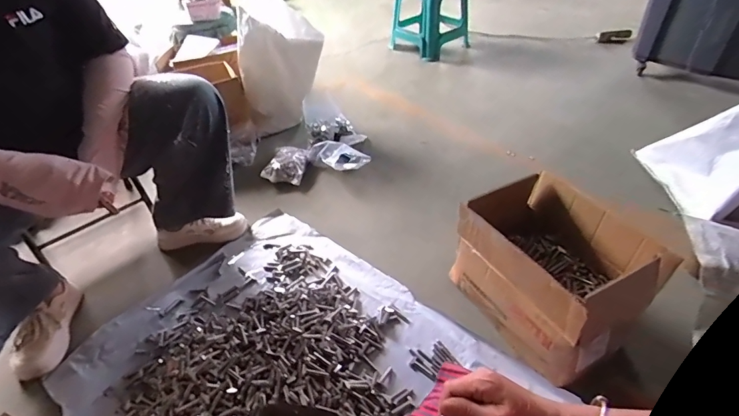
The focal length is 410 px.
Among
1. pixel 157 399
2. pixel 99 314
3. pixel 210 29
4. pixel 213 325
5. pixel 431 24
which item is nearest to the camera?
pixel 157 399

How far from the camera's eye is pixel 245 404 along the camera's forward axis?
774 mm

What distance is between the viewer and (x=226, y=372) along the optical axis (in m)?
0.83

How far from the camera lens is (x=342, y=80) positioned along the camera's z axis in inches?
77.38

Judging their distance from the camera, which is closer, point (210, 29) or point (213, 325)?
point (213, 325)

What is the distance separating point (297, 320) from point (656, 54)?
2048mm

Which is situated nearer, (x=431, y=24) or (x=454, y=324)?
(x=454, y=324)

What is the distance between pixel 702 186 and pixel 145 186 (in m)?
1.70

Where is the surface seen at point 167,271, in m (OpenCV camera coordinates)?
(-0.582, 0.183, 1.165)

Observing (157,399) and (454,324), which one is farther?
(454,324)

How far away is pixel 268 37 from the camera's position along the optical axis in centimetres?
151.5

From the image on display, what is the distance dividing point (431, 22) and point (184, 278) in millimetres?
1867

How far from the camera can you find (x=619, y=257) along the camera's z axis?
835 mm

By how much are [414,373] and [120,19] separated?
221.1 centimetres

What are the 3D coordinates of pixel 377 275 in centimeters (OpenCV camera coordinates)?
(2.2, 18.2, 109.8)

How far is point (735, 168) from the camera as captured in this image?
115.0 cm

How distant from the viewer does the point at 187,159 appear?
103.3cm

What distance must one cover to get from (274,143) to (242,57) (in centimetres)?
36.2

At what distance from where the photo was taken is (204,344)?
0.88 m

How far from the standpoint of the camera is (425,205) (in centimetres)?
129.6

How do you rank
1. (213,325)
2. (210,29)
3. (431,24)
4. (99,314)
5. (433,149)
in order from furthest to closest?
1. (431,24)
2. (210,29)
3. (433,149)
4. (99,314)
5. (213,325)

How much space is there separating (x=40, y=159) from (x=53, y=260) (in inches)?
21.54

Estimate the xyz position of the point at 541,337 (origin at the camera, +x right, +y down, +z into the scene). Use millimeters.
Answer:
(334, 251, 794)
